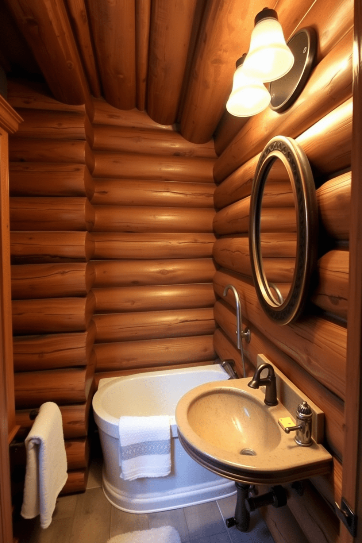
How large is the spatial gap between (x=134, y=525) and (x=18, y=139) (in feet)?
8.40

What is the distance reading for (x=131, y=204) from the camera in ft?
7.23

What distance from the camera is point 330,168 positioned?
91 cm

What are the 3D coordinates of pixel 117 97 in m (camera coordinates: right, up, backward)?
(-0.48, 1.32, -1.97)

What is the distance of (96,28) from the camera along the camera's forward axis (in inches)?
53.9

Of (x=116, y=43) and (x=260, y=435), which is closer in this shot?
(x=260, y=435)

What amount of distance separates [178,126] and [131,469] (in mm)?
2562

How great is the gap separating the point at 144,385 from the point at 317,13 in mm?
2340

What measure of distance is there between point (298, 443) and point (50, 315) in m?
1.58

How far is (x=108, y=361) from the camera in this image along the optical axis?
2146mm

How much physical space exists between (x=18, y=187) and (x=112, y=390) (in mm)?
1614

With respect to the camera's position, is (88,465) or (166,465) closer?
(166,465)

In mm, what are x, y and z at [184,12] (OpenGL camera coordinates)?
(17, 1242, -1241)

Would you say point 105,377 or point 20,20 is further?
point 105,377

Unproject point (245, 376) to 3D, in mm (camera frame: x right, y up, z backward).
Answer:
(409, -664, -1646)

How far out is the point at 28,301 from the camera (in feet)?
5.81

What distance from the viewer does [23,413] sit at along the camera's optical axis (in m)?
1.70

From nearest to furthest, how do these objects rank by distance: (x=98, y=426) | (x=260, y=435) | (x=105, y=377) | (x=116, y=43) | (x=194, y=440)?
1. (x=194, y=440)
2. (x=260, y=435)
3. (x=116, y=43)
4. (x=98, y=426)
5. (x=105, y=377)

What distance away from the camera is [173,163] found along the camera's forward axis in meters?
2.24

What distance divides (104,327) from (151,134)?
5.49 ft

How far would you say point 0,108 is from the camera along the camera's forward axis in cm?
106

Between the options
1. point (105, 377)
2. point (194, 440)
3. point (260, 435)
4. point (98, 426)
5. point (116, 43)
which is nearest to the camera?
point (194, 440)

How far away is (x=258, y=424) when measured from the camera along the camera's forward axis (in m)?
1.24
